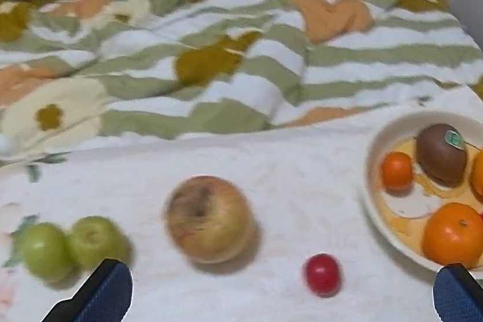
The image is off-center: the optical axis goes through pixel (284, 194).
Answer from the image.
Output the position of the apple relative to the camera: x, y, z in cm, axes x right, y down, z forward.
(-5.6, 4.5, 26.6)
